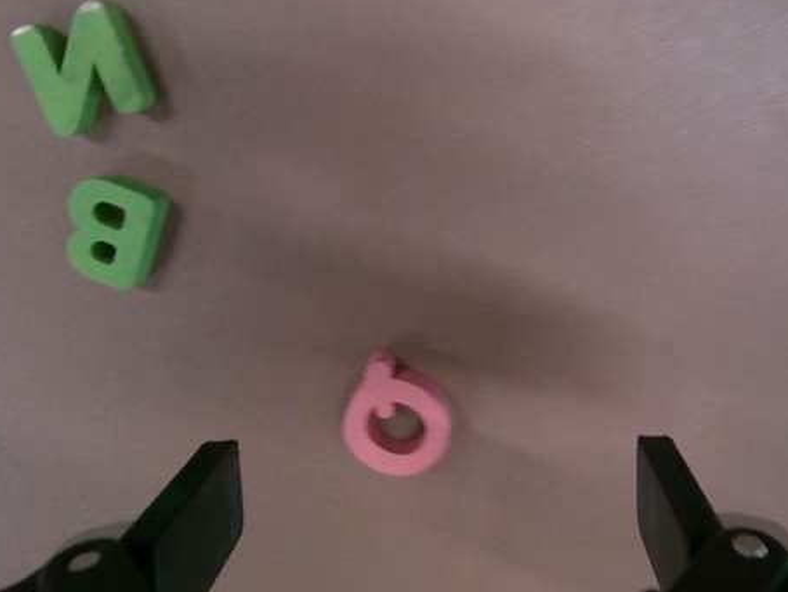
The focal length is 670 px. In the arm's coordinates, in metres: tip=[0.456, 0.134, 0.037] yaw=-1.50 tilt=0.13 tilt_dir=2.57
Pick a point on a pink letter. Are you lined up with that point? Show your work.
Pink letter: at (394, 419)
Spot straight below the gripper: (456, 371)
Error right in the image ≈ -0.019 m
Error up in the image ≈ -0.016 m
Image right, in the arm's axes = (cos(yaw), sin(yaw)) = (cos(-1.50), sin(-1.50)) = (0.071, -0.997)
Image up, in the arm's axes = (-sin(yaw), cos(yaw)) = (0.997, 0.071)
Move = error right × image right + error up × image up = -0.019 × (0.071, -0.997) + (-0.016) × (0.997, 0.071) = (-0.017, 0.018) m
New position = tip + move = (0.456, 0.134) + (-0.017, 0.018) = (0.439, 0.152) m
Length of the move = √((-0.017)² + 0.018²) = 0.025 m
Lined up (within 0.02 m)? 0.025 ≥ 0.02, so no
